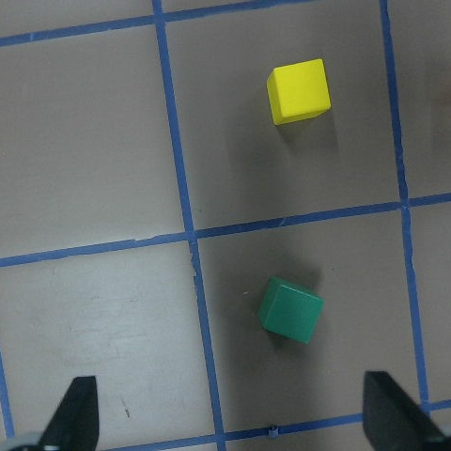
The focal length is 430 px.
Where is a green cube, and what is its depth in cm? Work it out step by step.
Pixel: (289, 309)
Edge pixels: (263, 300), (317, 320)
Apparent size = √((317 − 263)² + (320 − 300)²) = 58 px
Physical size ≈ 5.8 cm
Depth = focal length × physical size ÷ apparent size = 430 × 5.8 ÷ 58 = 43.0 cm
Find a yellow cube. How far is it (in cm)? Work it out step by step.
Pixel: (298, 88)
Edge pixels: (292, 64), (304, 118)
Apparent size = √((304 − 292)² + (118 − 64)²) = 55 px
Physical size ≈ 5.4 cm
Depth = focal length × physical size ÷ apparent size = 430 × 5.4 ÷ 55 = 42.2 cm
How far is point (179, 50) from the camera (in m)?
0.474
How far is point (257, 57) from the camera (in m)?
0.475
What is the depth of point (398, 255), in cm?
49.1
